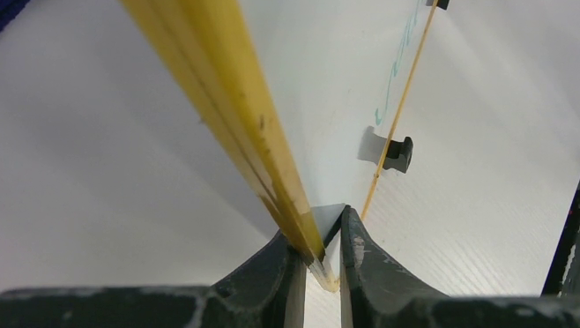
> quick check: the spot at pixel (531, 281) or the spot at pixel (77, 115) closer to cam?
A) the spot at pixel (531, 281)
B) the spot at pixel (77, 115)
B
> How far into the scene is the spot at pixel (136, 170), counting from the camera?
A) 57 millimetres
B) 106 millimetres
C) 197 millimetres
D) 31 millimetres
C
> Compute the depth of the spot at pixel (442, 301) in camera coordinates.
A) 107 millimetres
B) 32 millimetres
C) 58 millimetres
B
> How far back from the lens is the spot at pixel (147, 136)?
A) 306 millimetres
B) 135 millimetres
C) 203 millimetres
C
